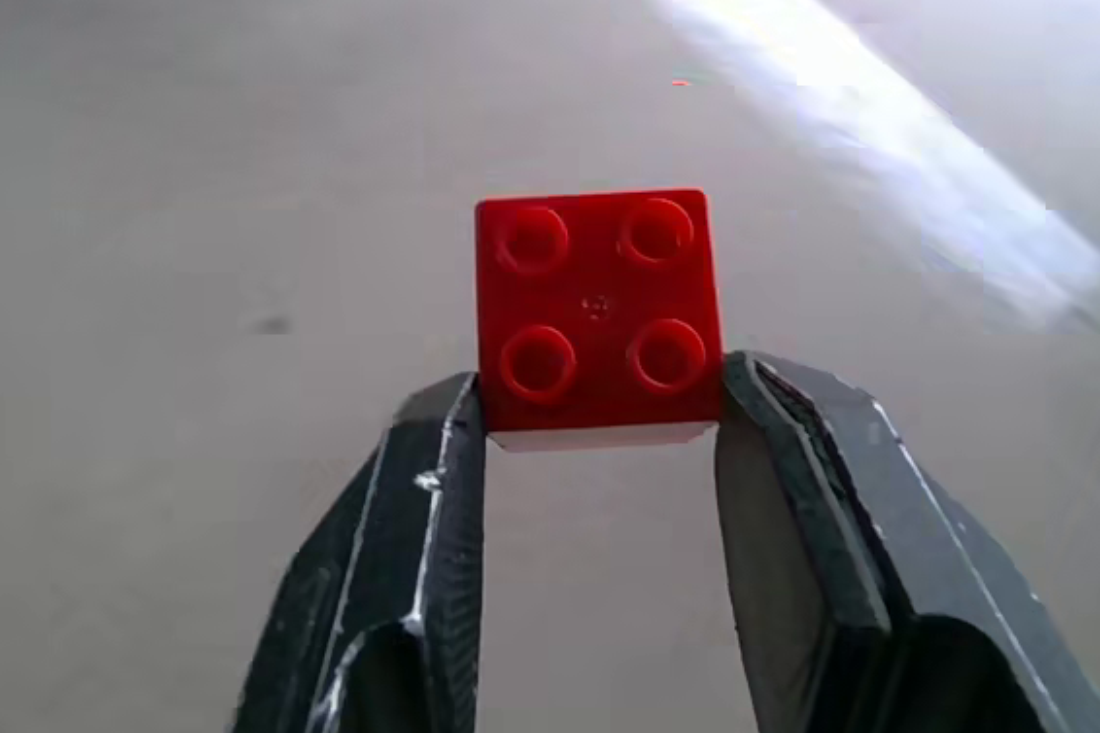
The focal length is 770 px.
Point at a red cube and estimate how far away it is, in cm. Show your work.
Pixel: (597, 284)
Edges: (479, 317), (715, 305)
Apparent size = sqrt((715 - 479)^2 + (317 - 305)^2) = 236 px
Physical size ≈ 3.0 cm
Depth = focal length * physical size / apparent size = 770 * 3.0 / 236 = 9.8 cm
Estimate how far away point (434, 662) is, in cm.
6.1
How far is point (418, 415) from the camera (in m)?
0.08
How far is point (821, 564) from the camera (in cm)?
6.1
